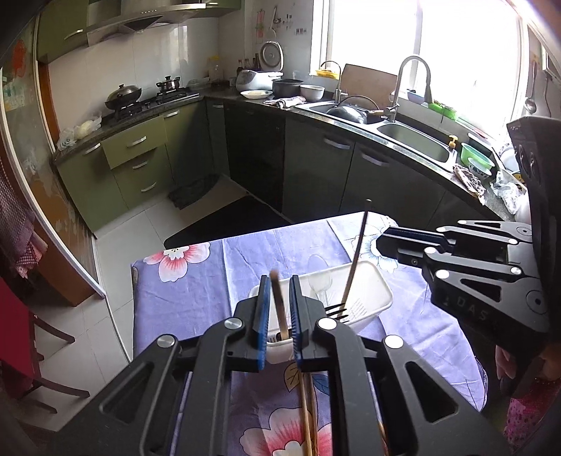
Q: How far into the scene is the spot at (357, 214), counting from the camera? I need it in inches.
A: 20.9 in
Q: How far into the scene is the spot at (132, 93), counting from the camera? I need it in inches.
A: 43.4 in
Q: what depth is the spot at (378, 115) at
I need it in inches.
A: 38.0 in
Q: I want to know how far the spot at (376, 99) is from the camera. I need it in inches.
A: 39.9 in
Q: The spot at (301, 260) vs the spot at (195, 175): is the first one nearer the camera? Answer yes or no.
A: yes
